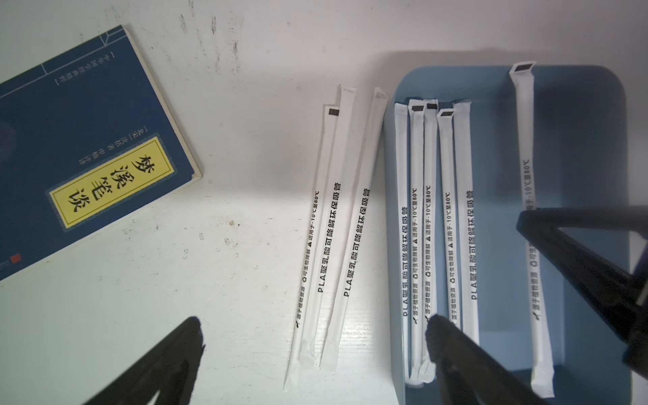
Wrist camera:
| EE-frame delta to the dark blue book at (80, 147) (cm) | left: 19.0, then up: 4.2, then forward: 11.5 |
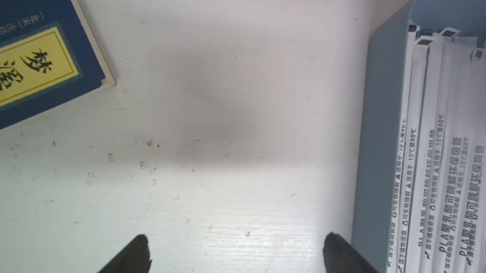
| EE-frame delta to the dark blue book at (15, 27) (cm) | left: 13.9, then up: 8.3, then forward: 7.6 |
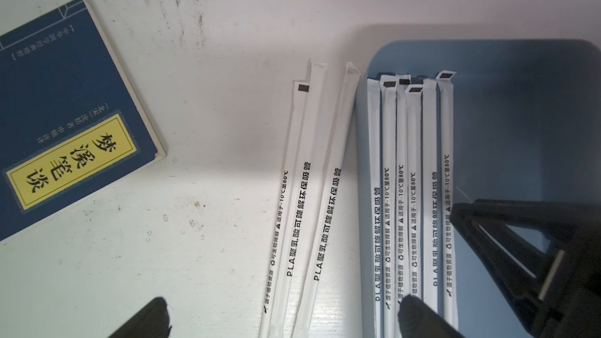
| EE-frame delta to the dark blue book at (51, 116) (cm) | left: 18.1, then up: 4.7, then forward: 11.5 |
